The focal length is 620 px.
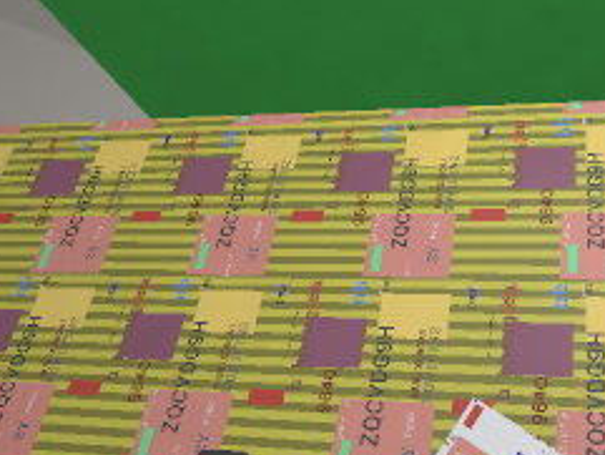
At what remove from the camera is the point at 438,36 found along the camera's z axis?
28.71 inches

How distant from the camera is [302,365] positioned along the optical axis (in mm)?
460

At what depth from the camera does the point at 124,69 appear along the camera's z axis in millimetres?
939

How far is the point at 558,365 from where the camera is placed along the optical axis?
38.3cm

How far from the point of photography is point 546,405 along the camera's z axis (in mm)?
374

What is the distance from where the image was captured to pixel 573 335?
15.31 inches

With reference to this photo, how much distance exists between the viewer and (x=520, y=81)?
754mm

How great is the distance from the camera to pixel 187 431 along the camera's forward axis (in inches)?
18.55
